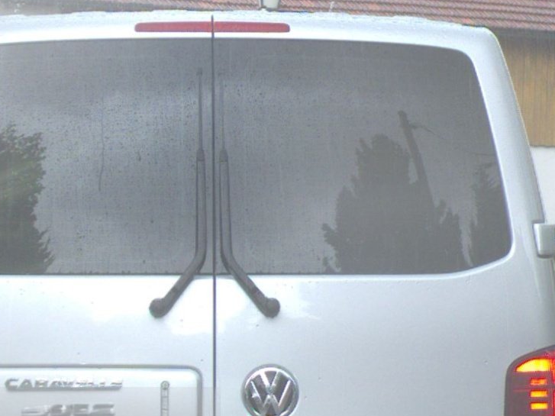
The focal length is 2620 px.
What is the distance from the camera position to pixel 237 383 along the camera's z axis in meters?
6.27

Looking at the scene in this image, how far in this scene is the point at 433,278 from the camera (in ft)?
20.5

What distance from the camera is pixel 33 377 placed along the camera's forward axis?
6186 millimetres

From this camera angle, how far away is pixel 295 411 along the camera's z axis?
6.24 meters

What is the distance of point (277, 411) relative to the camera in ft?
20.3

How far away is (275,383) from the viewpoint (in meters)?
6.25

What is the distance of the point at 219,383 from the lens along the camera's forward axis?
20.5 feet
